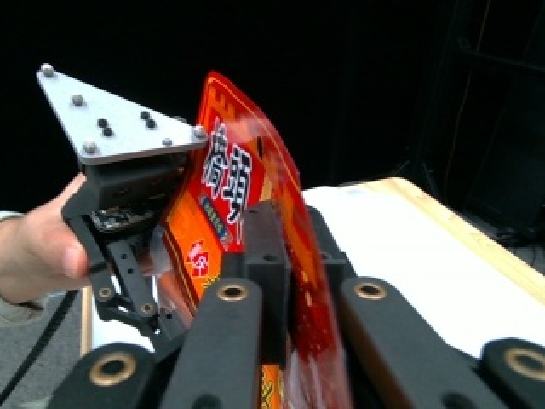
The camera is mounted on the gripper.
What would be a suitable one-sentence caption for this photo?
A black gripper holds a shiny red and orange packet near a white-topped table.
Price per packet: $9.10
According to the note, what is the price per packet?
$9.10
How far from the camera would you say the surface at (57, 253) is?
196 mm.
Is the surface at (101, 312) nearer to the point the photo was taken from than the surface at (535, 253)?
Yes
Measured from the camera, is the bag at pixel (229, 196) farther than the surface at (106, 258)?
No
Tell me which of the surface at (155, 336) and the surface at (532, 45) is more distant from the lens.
The surface at (532, 45), it's more distant.
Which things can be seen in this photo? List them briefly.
Gripper, shiny packet, hand, metal plate, table
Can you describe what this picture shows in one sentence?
A red and orange packet with large printed characters is held in black gripper jaws, while a person's hand holds a black device with a triangular metal plate on the left.
